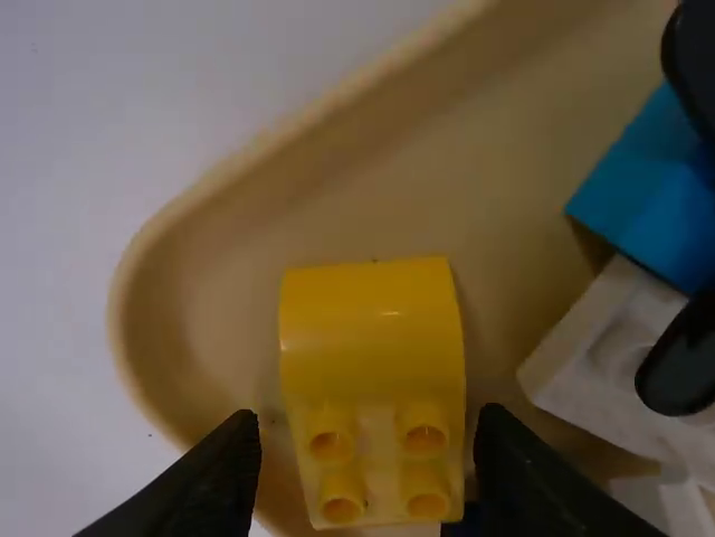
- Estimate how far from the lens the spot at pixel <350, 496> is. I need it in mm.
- 81 millimetres
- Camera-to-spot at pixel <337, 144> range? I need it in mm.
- 81 millimetres
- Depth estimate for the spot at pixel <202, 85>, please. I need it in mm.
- 78 millimetres
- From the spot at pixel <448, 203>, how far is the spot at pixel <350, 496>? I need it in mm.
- 59 millimetres
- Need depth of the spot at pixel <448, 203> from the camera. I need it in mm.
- 86 millimetres
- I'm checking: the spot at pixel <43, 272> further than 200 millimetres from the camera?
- no
